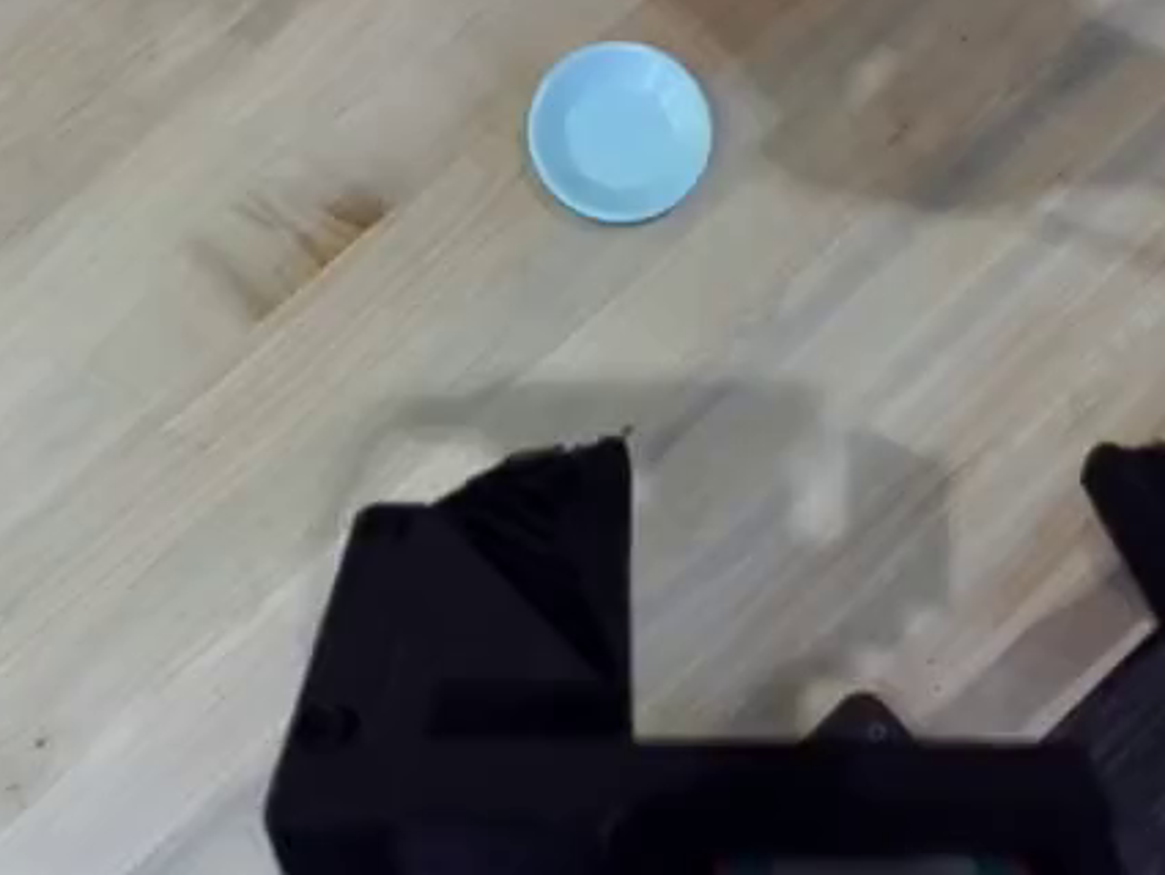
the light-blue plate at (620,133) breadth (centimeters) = 8.0
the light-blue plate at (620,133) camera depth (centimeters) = 43.5
